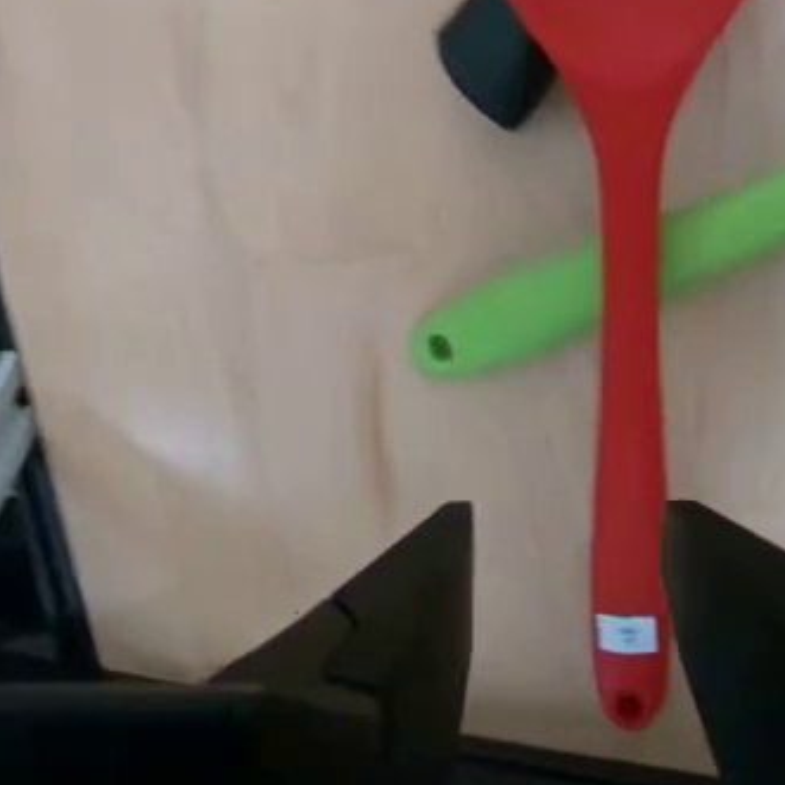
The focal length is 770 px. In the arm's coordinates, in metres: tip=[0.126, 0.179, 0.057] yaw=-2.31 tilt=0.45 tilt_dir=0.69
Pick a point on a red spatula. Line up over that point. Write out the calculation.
Red spatula: at (613, 254)
Going straight down, the gripper lands at: (647, 432)
Offset right in the picture ≈ -0.007 m
Offset up in the picture ≈ 0.034 m
Picture right, in the arm's axes = (cos(yaw), sin(yaw)) = (cos(-2.31), sin(-2.31)) = (-0.674, -0.739)
Picture up, in the arm's axes = (-sin(yaw), cos(yaw)) = (0.739, -0.674)
Move = offset right × picture right + offset up × picture up = -0.007 × (-0.674, -0.739) + 0.034 × (0.739, -0.674) = (0.030, -0.018) m
Target = tip + move = (0.126, 0.179) + (0.030, -0.018) = (0.156, 0.161) m
Length of the move = √(0.030² + (-0.018)²) = 0.035 m
Already lined up (within 0.02 m)? 0.035 ≥ 0.02, so no
